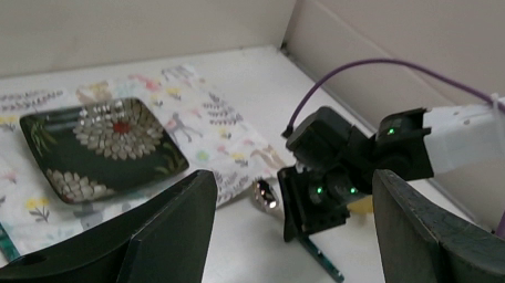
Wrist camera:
If you stood in front of the camera, facing it, which way, left or right, would you turn your head to look straight at the plate @ (102, 150)?
Answer:
Right
For someone behind the camera facing the same way, is the plate @ (102, 150) on their right-hand side?
Answer:
No
